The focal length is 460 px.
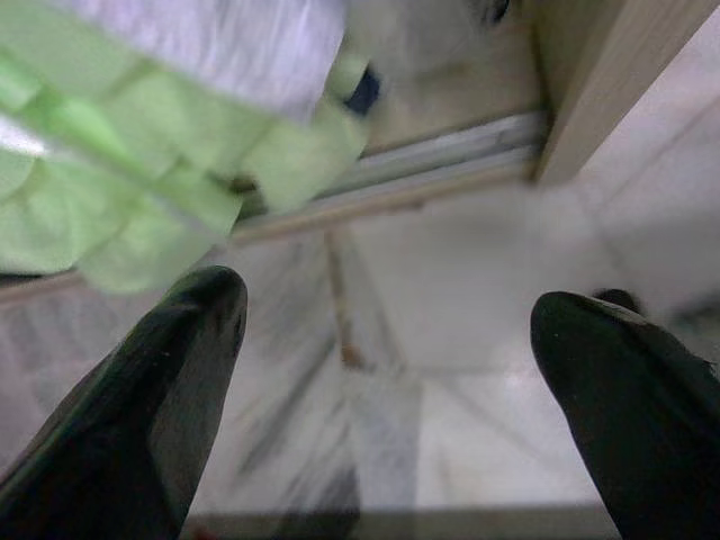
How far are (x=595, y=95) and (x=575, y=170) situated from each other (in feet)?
0.836

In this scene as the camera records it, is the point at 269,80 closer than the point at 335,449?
Yes

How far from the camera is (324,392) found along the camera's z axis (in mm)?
714

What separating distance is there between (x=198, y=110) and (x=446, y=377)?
49.6 cm

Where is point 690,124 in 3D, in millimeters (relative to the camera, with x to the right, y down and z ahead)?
(411, -183, 566)

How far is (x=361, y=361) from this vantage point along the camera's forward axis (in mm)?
696

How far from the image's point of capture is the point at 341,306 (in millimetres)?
700

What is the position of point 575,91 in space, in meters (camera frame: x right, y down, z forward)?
(0.146, -0.122, 0.309)

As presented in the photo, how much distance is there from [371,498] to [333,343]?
246mm

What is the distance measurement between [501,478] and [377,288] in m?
0.323

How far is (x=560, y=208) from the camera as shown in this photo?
1.993ft

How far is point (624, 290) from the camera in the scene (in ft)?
1.941

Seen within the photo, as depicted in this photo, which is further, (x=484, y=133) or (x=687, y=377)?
(x=484, y=133)

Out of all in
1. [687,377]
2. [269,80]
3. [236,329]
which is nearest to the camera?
[687,377]

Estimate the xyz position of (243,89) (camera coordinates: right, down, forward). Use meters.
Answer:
(-0.075, -0.114, 0.285)

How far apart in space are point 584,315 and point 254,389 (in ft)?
2.365

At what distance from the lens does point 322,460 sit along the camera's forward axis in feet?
2.367

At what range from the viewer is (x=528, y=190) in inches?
24.36

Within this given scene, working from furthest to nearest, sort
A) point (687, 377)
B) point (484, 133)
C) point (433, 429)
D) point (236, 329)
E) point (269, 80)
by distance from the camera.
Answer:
1. point (433, 429)
2. point (484, 133)
3. point (269, 80)
4. point (236, 329)
5. point (687, 377)

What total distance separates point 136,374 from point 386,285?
0.623m

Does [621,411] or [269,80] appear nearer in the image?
[621,411]

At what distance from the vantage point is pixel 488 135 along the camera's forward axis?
501 mm

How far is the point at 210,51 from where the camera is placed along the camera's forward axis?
0.258m
